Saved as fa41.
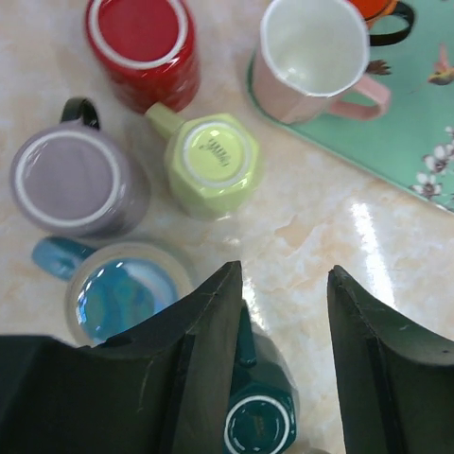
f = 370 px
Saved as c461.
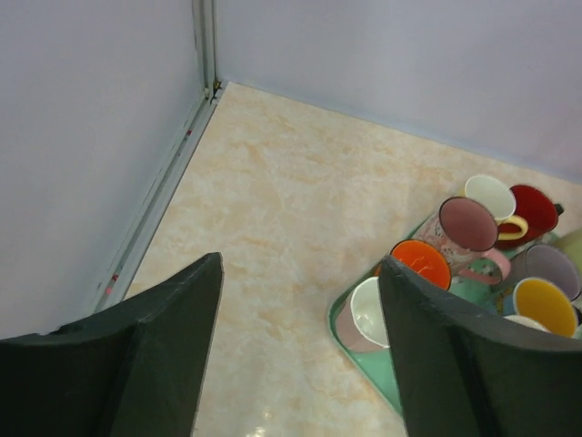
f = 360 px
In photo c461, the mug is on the right.
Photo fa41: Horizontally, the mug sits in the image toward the left.
